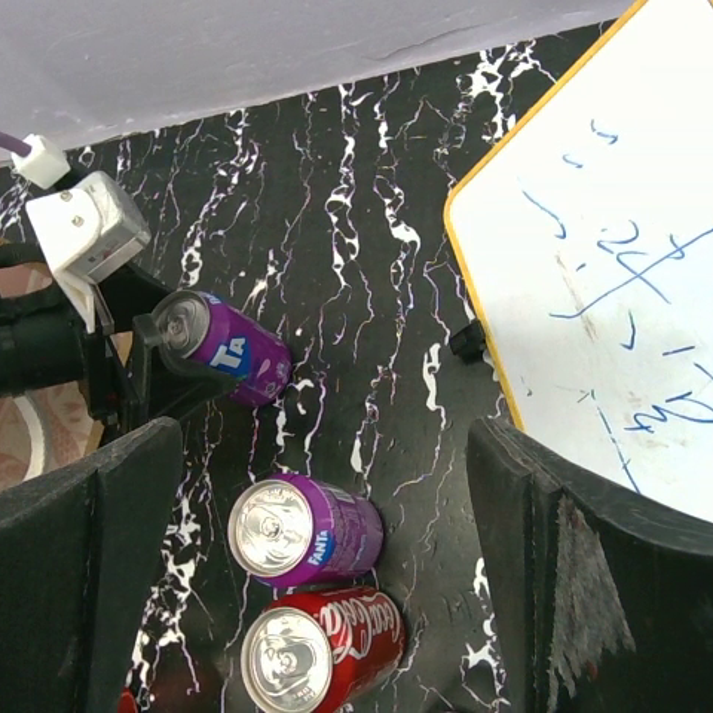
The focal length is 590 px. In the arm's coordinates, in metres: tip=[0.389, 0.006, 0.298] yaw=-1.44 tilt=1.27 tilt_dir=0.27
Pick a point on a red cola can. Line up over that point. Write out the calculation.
Red cola can: pixel (320, 646)
Spot straight below the gripper: (502, 524)
Error right in the picture ≈ -0.082 m
Error up in the picture ≈ -0.068 m
Picture right, in the arm's axes = (cos(yaw), sin(yaw)) = (cos(-1.44), sin(-1.44)) = (0.130, -0.991)
Picture up, in the arm's axes = (-sin(yaw), cos(yaw)) = (0.991, 0.130)
Move = error right × picture right + error up × picture up = -0.082 × (0.130, -0.991) + (-0.068) × (0.991, 0.130) = (-0.078, 0.072) m
New position = tip + move = (0.389, 0.006) + (-0.078, 0.072) = (0.311, 0.078) m
Distance to move = √((-0.078)² + 0.072²) = 0.106 m
Lined up already (within 0.02 m)? 0.106 ≥ 0.02, so no
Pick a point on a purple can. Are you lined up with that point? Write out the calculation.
Purple can: pixel (300, 531)
Spot straight below the gripper: (502, 524)
Error right in the picture ≈ -0.094 m
Error up in the picture ≈ -0.009 m
Picture right, in the arm's axes = (cos(yaw), sin(yaw)) = (cos(-1.44), sin(-1.44)) = (0.130, -0.991)
Picture up, in the arm's axes = (-sin(yaw), cos(yaw)) = (0.991, 0.130)
Move = error right × picture right + error up × picture up = -0.094 × (0.130, -0.991) + (-0.009) × (0.991, 0.130) = (-0.021, 0.092) m
New position = tip + move = (0.389, 0.006) + (-0.021, 0.092) = (0.368, 0.098) m
Distance to move = √((-0.021)² + 0.092²) = 0.094 m
Lined up (within 0.02 m)? 0.094 ≥ 0.02, so no
